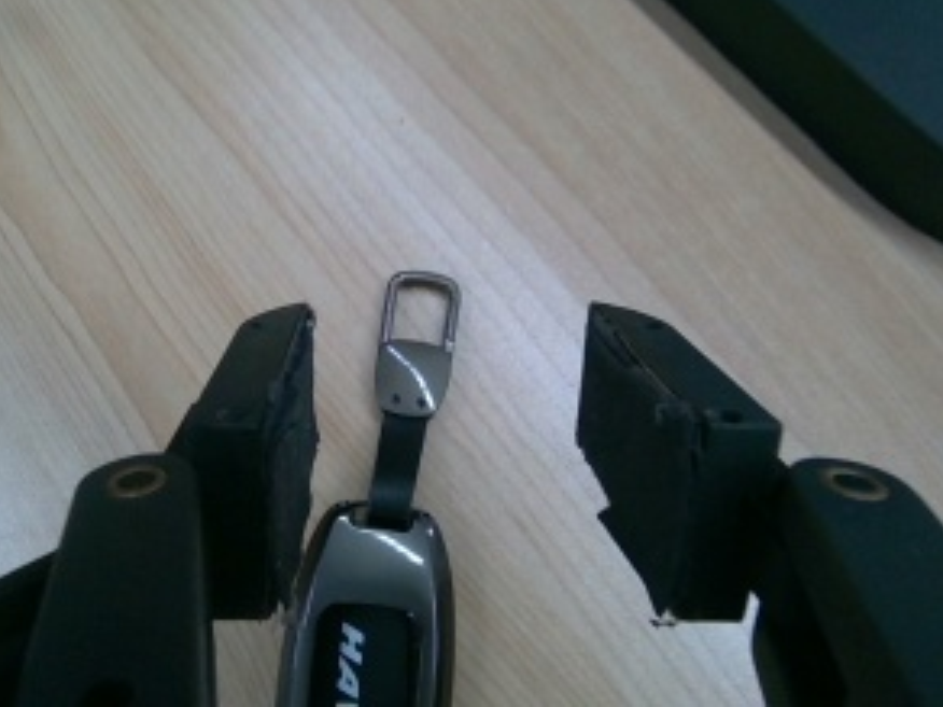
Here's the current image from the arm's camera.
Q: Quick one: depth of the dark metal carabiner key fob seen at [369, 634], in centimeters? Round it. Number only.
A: 17
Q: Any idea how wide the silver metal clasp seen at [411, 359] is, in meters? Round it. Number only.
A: 0.02
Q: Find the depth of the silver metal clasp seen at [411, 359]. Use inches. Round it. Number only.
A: 8
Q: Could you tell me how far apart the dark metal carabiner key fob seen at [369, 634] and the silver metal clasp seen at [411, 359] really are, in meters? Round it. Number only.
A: 0.07
